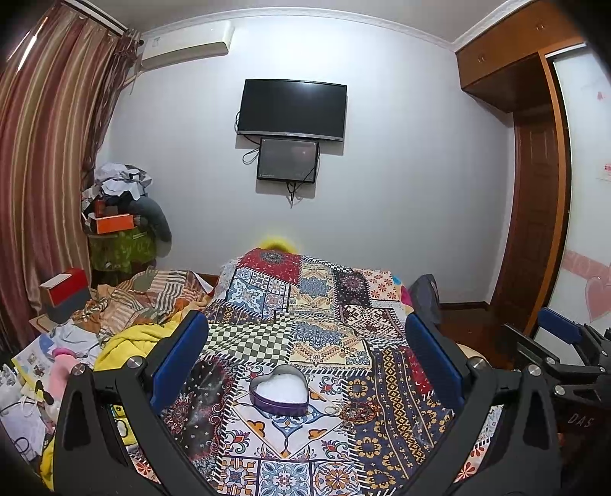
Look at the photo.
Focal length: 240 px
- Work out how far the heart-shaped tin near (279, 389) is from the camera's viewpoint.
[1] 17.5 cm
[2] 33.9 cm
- 2
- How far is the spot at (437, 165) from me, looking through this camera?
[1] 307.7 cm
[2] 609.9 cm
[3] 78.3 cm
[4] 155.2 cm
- 4
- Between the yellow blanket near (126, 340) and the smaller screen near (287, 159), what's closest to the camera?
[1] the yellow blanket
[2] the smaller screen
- 1
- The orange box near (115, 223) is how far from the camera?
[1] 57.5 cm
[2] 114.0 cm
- 2
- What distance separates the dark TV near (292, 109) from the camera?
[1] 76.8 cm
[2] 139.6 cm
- 2
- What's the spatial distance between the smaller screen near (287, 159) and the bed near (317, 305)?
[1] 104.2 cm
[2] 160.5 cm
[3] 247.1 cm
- 1
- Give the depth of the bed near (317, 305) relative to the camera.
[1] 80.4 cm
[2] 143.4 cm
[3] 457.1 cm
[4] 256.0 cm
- 1
